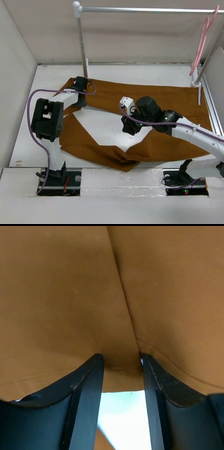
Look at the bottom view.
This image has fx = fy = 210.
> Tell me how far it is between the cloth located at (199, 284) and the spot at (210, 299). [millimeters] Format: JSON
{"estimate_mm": 11}
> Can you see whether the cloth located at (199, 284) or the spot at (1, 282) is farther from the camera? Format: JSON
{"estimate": "spot at (1, 282)"}
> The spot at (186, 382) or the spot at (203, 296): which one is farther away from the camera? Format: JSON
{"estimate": "spot at (186, 382)"}
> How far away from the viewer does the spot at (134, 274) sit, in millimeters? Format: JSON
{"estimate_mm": 128}
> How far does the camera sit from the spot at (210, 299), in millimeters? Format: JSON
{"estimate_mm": 117}
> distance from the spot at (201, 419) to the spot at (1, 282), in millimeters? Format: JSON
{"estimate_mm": 158}
